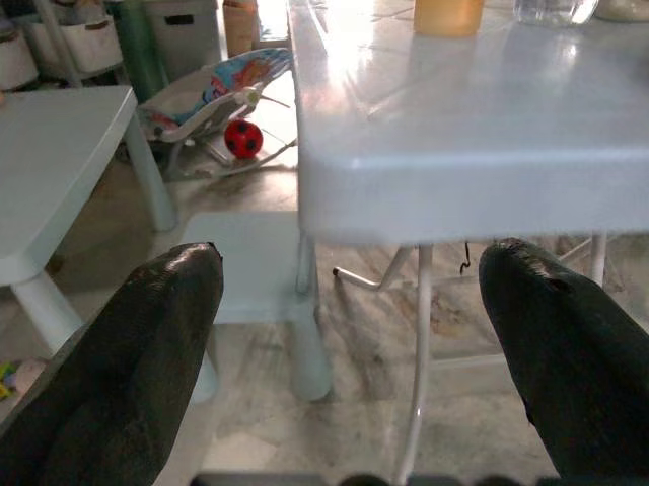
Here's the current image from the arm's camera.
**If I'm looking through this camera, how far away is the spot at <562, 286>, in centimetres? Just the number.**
7.4

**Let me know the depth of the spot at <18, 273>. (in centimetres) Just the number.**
53.2

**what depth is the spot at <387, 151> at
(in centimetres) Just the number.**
15.6

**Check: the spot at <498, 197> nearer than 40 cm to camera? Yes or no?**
yes

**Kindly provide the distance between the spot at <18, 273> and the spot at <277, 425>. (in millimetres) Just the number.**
523

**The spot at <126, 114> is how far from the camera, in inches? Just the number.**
37.9

